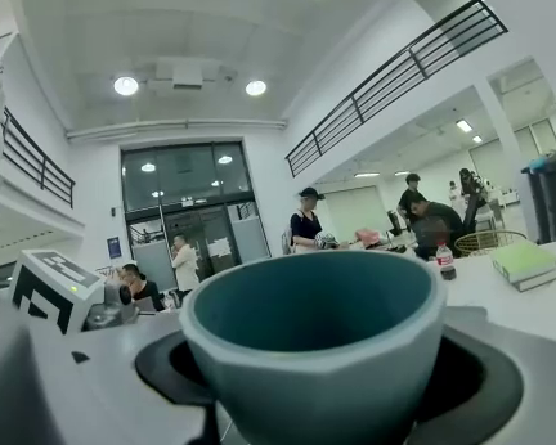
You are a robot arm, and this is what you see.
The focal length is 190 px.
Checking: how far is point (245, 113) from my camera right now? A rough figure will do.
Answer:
I'd say 5.67 meters.
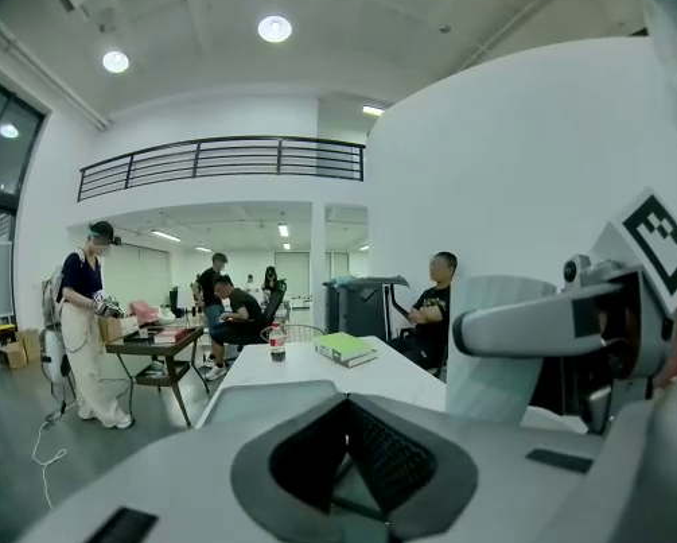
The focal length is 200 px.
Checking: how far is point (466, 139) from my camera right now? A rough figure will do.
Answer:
I'd say 1.38 meters.
